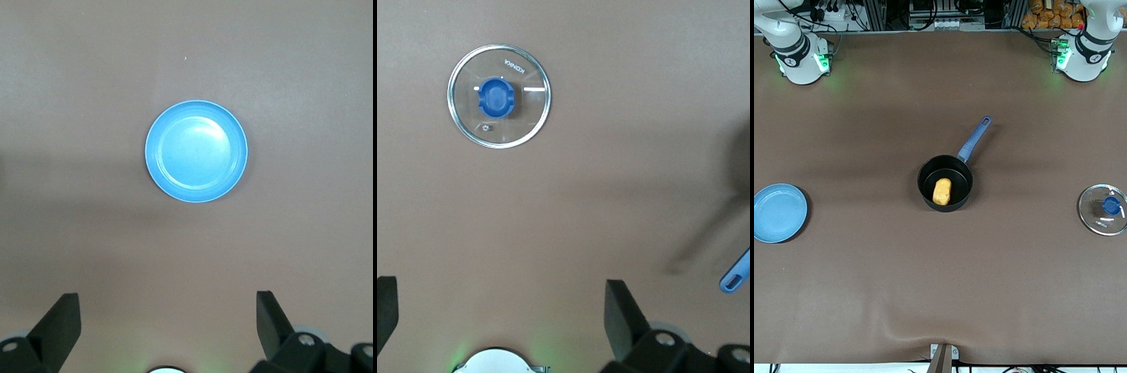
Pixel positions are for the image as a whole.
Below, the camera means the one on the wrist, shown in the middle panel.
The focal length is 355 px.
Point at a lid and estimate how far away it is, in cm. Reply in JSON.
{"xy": [499, 97], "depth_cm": 54.0}
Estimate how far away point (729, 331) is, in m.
0.680
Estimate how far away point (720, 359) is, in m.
0.097
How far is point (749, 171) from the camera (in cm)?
61.1
